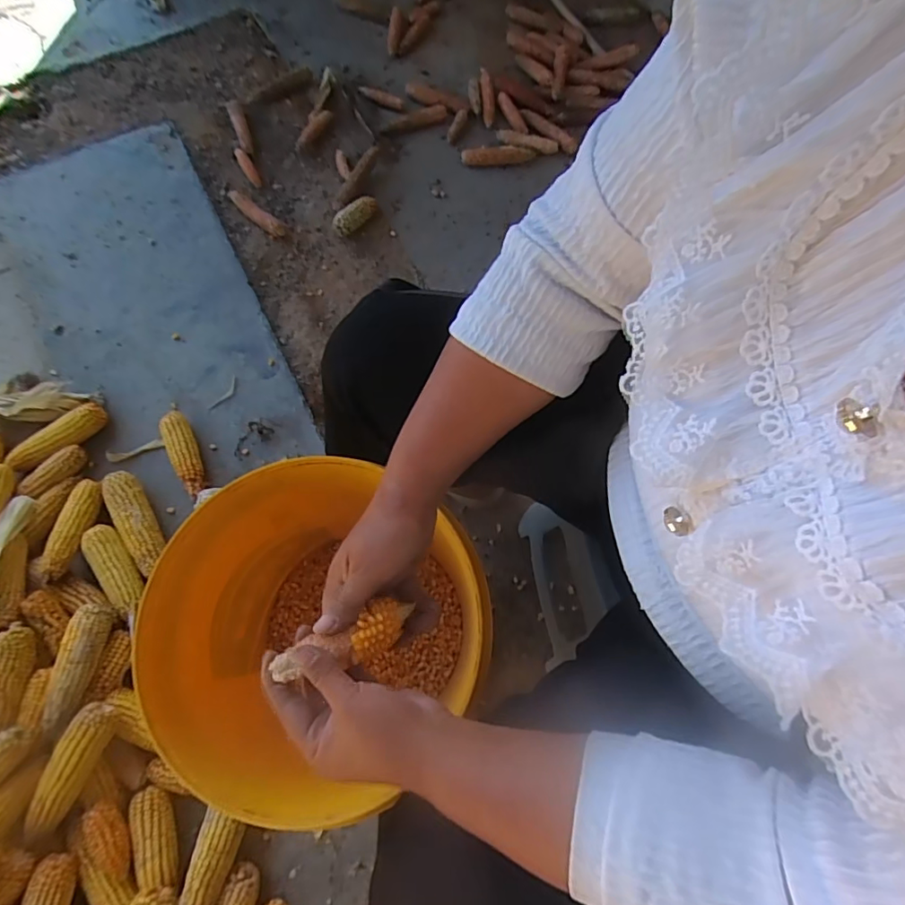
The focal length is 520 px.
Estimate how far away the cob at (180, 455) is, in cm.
85.3
